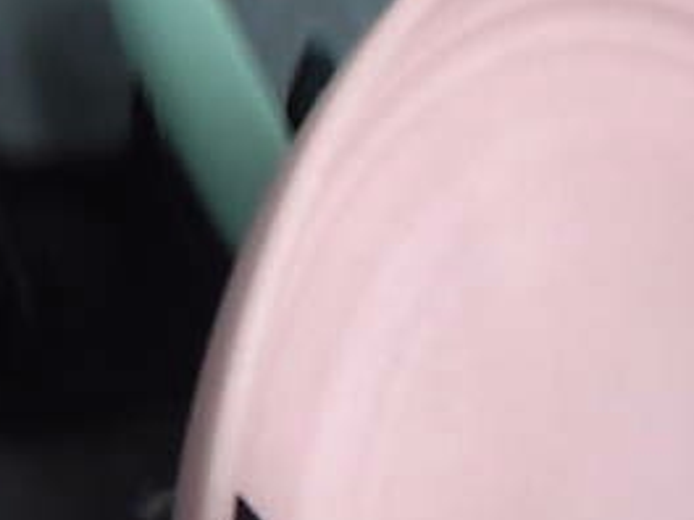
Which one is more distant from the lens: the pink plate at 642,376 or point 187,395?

point 187,395

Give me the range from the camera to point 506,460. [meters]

0.168 m

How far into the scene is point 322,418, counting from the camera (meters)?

0.144 m

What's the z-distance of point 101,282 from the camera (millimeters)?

425 mm

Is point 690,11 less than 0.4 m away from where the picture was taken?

yes

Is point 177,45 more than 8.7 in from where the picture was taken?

yes

